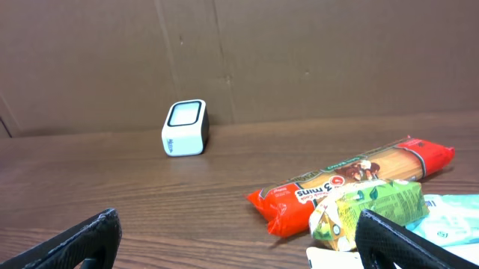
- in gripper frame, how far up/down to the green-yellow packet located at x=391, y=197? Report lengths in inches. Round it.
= 4 down
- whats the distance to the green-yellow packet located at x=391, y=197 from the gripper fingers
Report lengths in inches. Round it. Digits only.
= 10
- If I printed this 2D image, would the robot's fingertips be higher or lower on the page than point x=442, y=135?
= lower
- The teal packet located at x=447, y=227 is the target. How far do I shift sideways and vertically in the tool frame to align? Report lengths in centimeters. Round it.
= 23 to the right; 13 down
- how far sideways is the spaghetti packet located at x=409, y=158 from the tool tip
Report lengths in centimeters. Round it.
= 25 to the right
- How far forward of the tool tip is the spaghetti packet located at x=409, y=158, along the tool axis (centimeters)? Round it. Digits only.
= 24
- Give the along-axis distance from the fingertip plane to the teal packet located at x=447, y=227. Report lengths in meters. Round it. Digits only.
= 0.13
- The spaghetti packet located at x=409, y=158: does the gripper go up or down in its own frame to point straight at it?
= down
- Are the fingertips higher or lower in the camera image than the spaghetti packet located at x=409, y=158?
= lower
